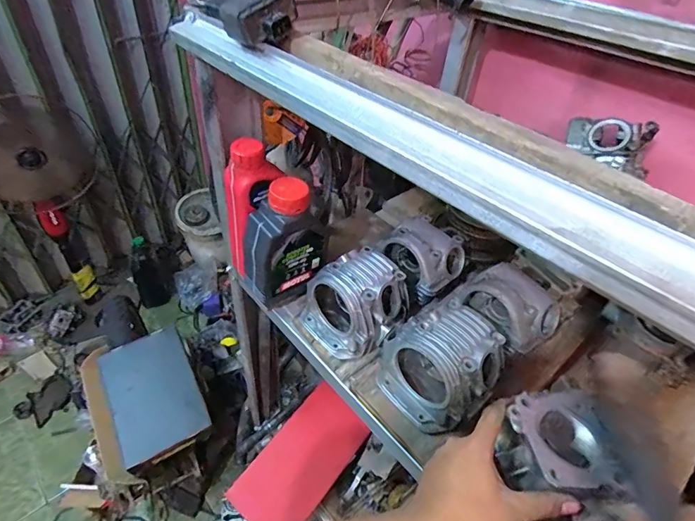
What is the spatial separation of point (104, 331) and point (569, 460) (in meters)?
1.855

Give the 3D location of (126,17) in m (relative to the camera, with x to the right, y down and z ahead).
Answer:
(-0.773, -0.848, 1.368)

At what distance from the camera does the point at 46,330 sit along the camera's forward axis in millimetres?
1658

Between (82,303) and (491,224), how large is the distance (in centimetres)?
198.4

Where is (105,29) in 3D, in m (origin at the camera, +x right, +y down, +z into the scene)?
(-0.780, -0.743, 1.260)

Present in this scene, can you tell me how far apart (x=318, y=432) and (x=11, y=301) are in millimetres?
1761

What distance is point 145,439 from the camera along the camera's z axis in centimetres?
125.9

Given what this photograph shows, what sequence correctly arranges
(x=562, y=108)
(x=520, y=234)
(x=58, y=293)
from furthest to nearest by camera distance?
(x=58, y=293)
(x=562, y=108)
(x=520, y=234)

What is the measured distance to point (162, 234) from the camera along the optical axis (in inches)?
86.48

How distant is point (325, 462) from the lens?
98.2cm

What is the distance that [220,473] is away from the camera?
137.4 cm

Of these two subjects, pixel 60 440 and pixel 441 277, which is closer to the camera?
pixel 441 277

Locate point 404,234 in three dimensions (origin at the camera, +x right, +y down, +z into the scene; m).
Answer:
(0.089, -0.041, 0.645)

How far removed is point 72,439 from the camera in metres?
1.435

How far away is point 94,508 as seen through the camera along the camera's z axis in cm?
124.8

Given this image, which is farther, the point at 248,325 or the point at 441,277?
the point at 248,325

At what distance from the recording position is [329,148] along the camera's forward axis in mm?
655

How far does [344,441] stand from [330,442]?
34mm

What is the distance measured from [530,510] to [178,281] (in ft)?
5.711

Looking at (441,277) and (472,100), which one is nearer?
(441,277)

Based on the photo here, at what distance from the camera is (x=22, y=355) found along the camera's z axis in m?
1.646

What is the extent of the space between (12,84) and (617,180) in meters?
1.387

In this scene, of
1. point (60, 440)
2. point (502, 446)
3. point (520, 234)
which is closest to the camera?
point (520, 234)
